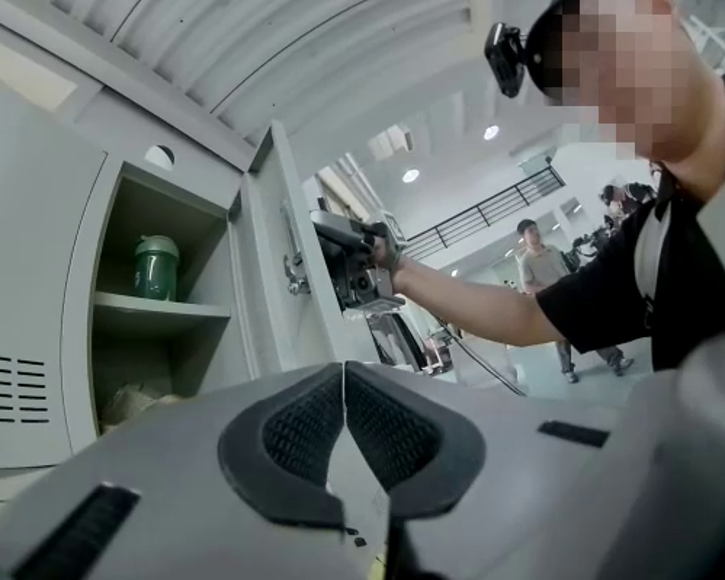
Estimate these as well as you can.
Tell me which of point x=426, y=140 and point x=151, y=243 is more distant from the lens.
=> Point x=426, y=140.
Judging from the image, how far is point x=452, y=230 from point x=151, y=243 in mm?
=> About 6996 millimetres.
quick check: point x=289, y=178 or point x=353, y=288 closer to cam?
=> Point x=289, y=178.
